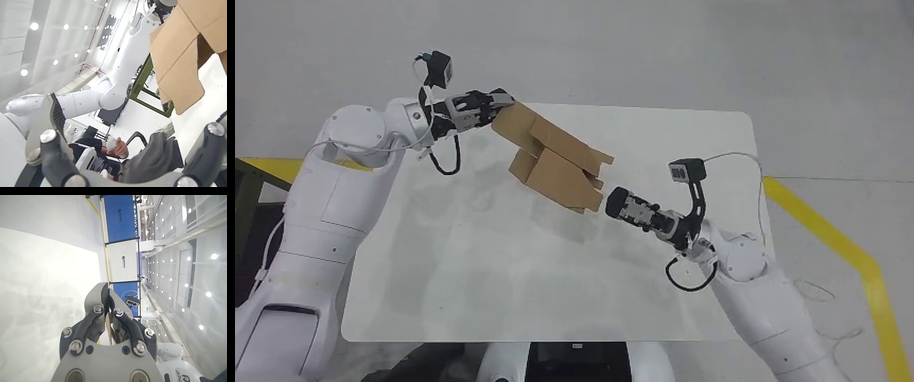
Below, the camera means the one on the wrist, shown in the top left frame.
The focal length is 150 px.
1. Point x=94, y=45 farther than point x=45, y=2 by? Tell me briefly.
It's 2.18 m farther away.
2. Which one is deeper in the image, point x=105, y=18 or point x=47, y=11? Tell me briefly.
Looks like point x=105, y=18.
3. I'd like the distance from the camera to point x=109, y=47. Tell me briefly.
Around 5.72 m.
